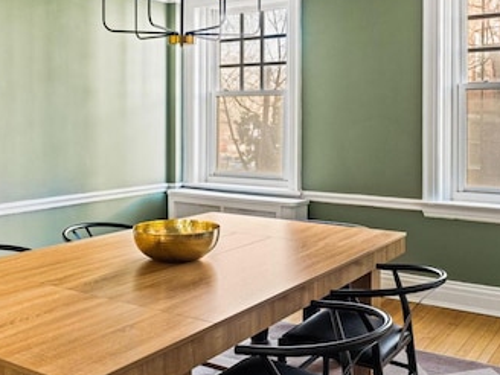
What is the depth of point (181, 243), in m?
2.281
